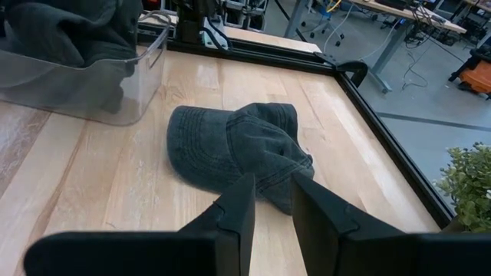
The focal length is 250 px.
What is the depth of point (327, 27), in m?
3.57
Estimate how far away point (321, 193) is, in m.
0.08
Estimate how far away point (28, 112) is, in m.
0.32
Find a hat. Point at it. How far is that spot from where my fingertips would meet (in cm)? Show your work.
Where the fingertips would meet: at (271, 181), depth ≈ 10.9 cm
Hat: at (227, 144), depth ≈ 31.1 cm
Forward = object depth - fingertip depth = 31.1 - 10.9 = 20.2 cm
Right of the fingertips ≈ -3.5 cm
Down from the fingertips ≈ -1.2 cm
Total distance = sqrt(forward^2 + right^2 + down^2) = sqrt(20.2^2 + (-3.5)^2 + (-1.2)^2) = 20.5 cm
